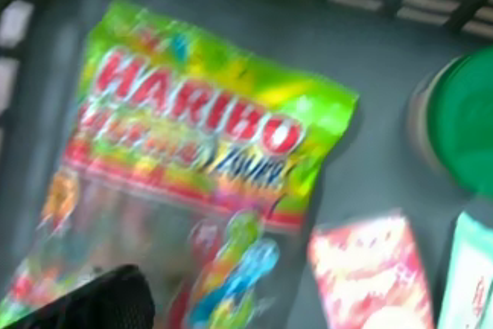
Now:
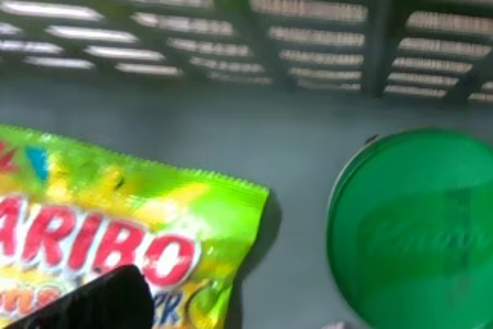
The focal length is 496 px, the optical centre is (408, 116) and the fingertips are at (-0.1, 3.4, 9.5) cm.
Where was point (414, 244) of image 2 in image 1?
out of view
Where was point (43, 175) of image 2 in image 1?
[185, 57]
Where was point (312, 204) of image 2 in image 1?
[389, 113]
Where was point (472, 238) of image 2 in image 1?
out of view
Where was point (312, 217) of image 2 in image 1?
[388, 122]
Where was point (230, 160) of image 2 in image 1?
[328, 69]
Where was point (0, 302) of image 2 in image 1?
[154, 145]
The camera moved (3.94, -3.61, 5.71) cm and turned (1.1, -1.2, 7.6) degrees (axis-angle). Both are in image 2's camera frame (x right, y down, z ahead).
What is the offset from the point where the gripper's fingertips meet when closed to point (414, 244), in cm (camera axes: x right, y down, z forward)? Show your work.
Match in image 1: out of view, so can't triangulate
Estimated depth: about 14.8 cm
Right of the camera = (x - centre x) * depth / focal length = (414 - 408) * 14.8 / 496 = 0.2 cm
Down from the camera = (y - centre y) * depth / focal length = (244 - 116) * 14.8 / 496 = 3.8 cm
Offset = (right, down, depth) - fingertips = (0.2, 3.8, 14.8) - (-0.1, 3.4, 9.5) = (0.3, 0.4, 5.3) cm
Would closing now pinch that exact spot? no
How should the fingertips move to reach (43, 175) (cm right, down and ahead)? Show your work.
Match in image 1: (185, 57)
Lens distortion: small
With the camera's turn undone = (185, 57) rotated by (-1.1, 1.2, -7.6) degrees = (193, 96)
Disparity in x = 193 - 43 = 150 px
Pixels from centre = 193 - 408 = -215 px
Depth = (focal length * move right - pixels from centre * move ahead) / disparity = (496 * 3.94 - (-215) * 5.71) / 150 = (1954.24 - (-1227.65)) / 150 = 3181.89 / 150 = 21.2 cm
Right of the camera: about -15.8 cm
Down from the camera: about 2.6 cm
Offset = (right, down, depth) - fingertips = (-15.8, 2.6, 21.2) - (-0.1, 3.4, 9.5) = (-15.7, -0.8, 11.7) cm
Would closing now pinch that exact spot? no
